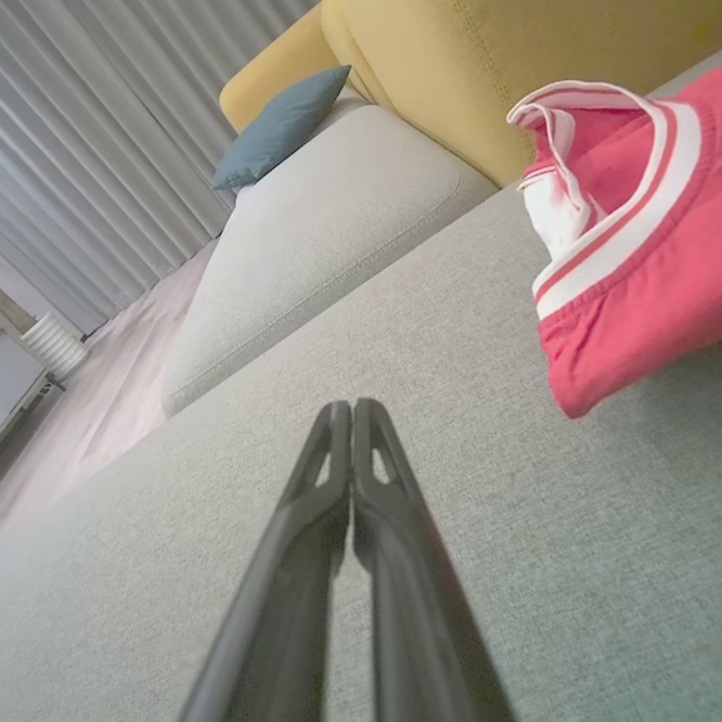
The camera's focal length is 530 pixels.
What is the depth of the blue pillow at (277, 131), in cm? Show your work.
True size ≈ 57.3 cm
Endpoints: (220, 189), (343, 66)
Size in pixels = √((343 − 220)² + (189 − 66)²) = 174 px
Depth = focal length × true size / size in pixels = 530 × 57.3 / 174 = 174.5 cm
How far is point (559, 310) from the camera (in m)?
0.202
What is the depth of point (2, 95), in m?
3.294
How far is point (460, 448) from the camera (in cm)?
24.9
